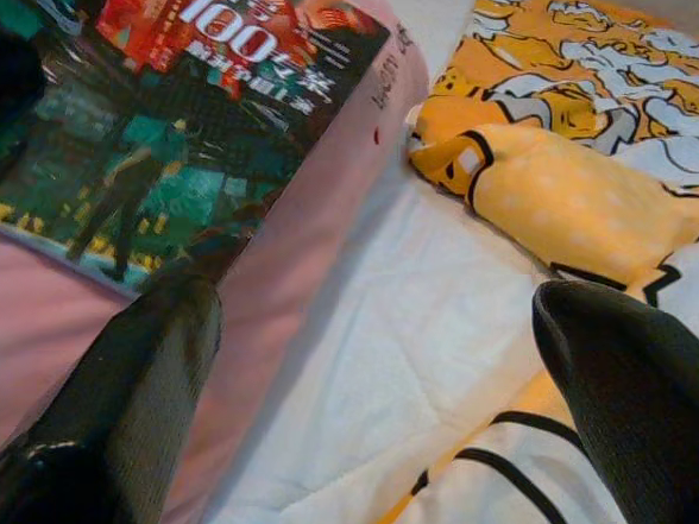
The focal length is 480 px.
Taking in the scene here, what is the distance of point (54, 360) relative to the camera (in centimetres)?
13.8

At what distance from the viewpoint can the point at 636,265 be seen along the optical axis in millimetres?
272

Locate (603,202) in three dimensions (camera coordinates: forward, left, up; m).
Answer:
(0.311, -0.164, 0.039)

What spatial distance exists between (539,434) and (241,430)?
12.7 cm

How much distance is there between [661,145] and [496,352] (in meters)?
0.364

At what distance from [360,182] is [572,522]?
0.176 m

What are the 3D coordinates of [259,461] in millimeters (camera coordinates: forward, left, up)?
(221, 41, -92)

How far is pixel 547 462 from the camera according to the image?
0.198 metres

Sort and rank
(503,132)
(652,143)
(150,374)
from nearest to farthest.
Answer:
1. (150,374)
2. (503,132)
3. (652,143)

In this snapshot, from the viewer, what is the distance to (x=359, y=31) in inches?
9.60

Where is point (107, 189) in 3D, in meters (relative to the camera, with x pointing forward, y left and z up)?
(0.165, 0.085, 0.025)

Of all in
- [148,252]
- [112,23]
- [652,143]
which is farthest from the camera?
[652,143]

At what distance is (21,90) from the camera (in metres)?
0.170

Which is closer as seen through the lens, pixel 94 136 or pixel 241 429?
pixel 94 136

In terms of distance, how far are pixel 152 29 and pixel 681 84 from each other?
2.394ft

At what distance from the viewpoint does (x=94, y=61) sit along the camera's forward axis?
186 millimetres

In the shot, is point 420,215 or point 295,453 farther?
point 420,215

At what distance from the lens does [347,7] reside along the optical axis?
249mm

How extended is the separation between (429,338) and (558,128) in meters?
0.318

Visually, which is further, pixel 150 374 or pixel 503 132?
pixel 503 132

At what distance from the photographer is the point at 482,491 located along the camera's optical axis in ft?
0.638

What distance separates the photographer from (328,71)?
22.5 centimetres
